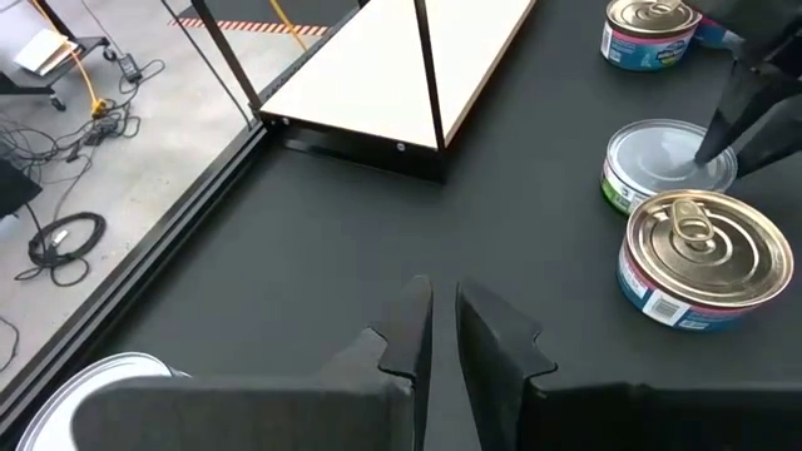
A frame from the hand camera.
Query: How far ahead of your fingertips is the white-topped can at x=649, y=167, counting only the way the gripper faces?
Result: Looks like 7.8 inches.
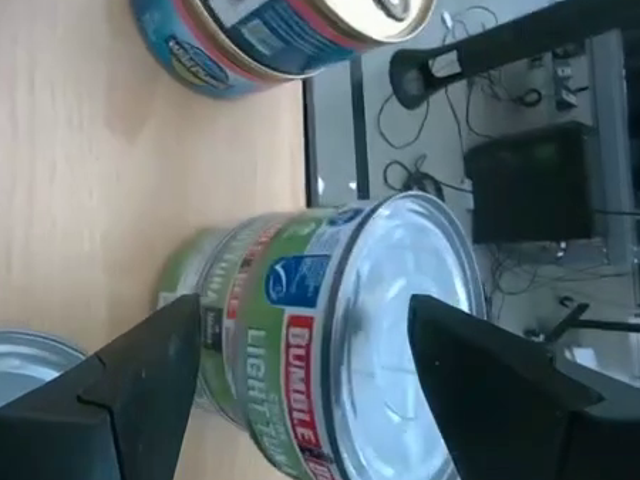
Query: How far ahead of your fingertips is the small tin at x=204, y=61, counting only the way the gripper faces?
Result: Looks like 3.4 inches.
